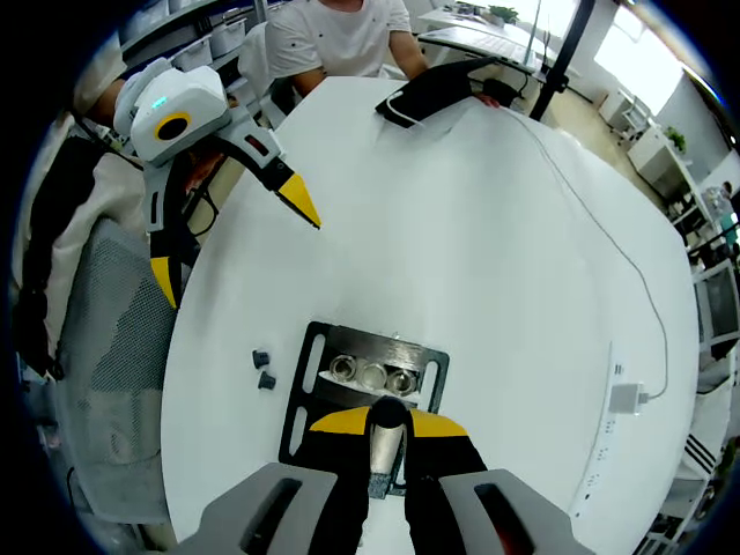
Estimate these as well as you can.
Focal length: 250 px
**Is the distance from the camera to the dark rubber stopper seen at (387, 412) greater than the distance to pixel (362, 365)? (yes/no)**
No.

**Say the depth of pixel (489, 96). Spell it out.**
Thirty-six centimetres.

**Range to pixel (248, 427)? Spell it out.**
Twenty centimetres.

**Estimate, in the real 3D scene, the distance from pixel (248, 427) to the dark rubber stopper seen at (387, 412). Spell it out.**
Eighteen centimetres.

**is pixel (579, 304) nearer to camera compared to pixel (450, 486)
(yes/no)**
No.

